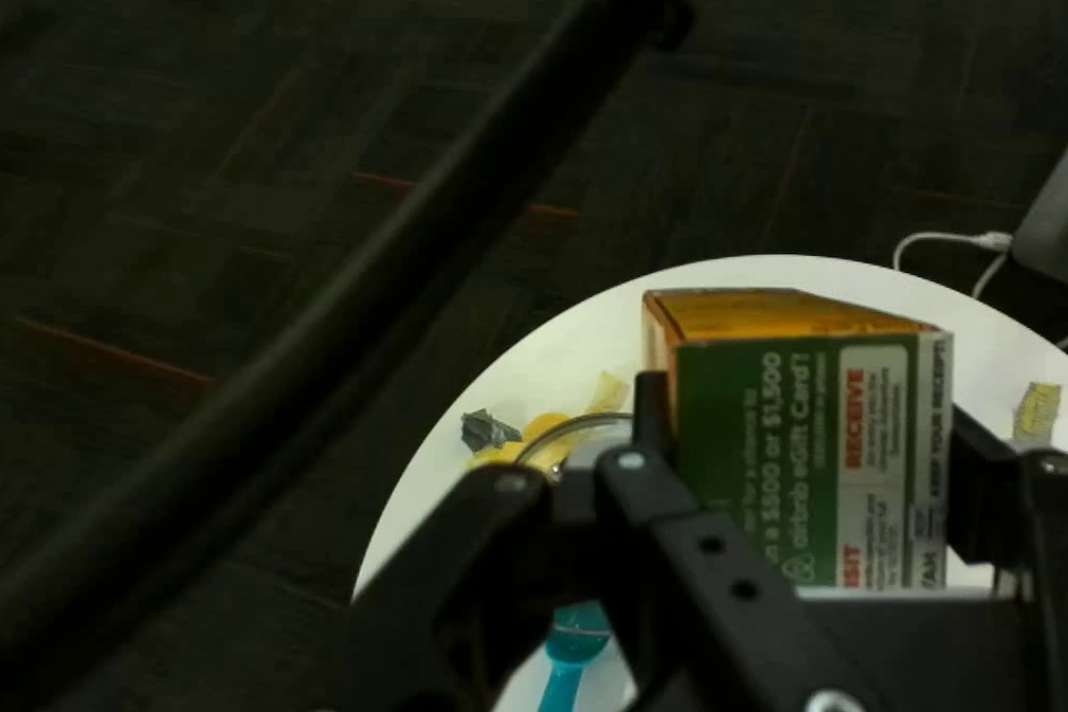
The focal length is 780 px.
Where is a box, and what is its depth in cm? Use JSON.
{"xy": [806, 375], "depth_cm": 13.4}
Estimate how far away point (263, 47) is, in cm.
227.3
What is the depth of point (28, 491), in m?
1.625
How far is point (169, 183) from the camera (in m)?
2.034
